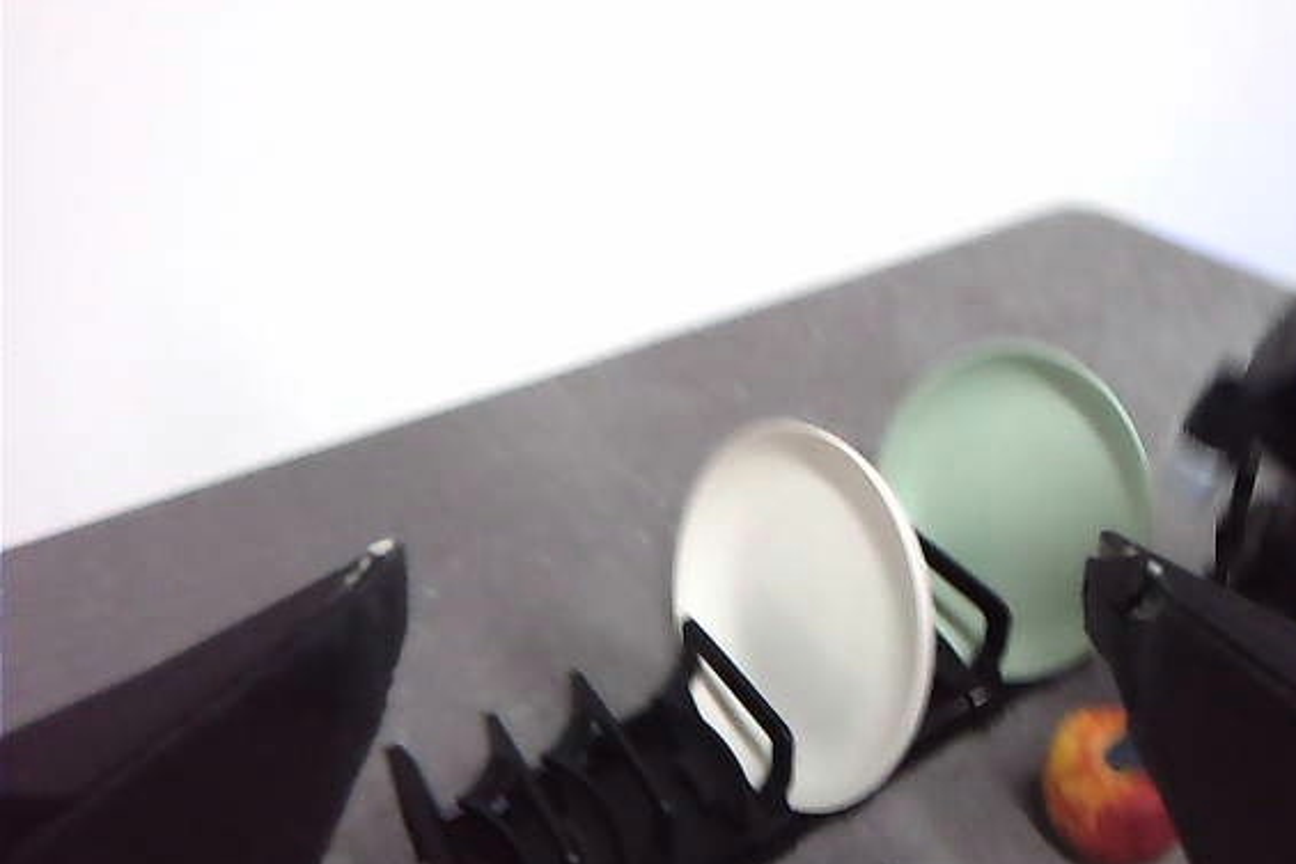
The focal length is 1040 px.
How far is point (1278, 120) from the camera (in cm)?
141.5
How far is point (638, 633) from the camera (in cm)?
69.0
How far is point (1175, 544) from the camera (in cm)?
71.8
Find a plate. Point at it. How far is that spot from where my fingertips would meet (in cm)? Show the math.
Where the fingertips would meet: at (750, 571), depth ≈ 13.3 cm
Plate: at (797, 564), depth ≈ 58.5 cm
Forward = object depth − fingertip depth = 58.5 − 13.3 = 45.2 cm
Right of the fingertips ≈ 2.6 cm
Down from the fingertips ≈ 8.8 cm
Total distance = √(forward² + right² + down²) = √(45.2² + 2.6² + 8.8²) = 46.1 cm
